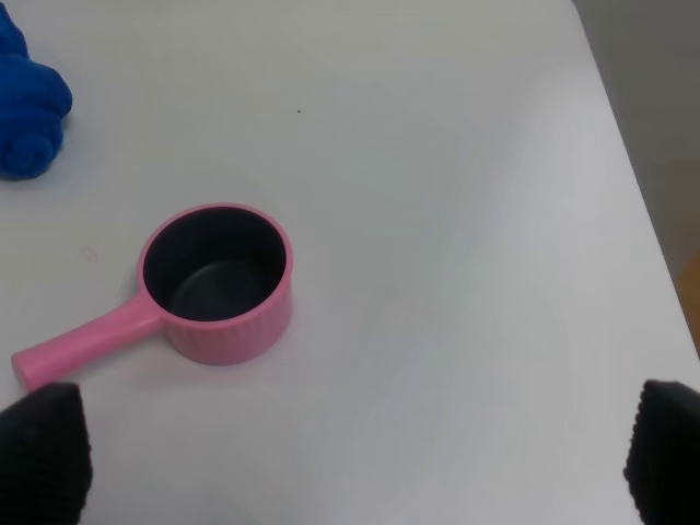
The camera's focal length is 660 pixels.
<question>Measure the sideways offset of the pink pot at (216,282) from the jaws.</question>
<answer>Left by 8.0 centimeters.</answer>
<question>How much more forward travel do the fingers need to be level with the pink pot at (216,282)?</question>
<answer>~28.9 centimeters.</answer>
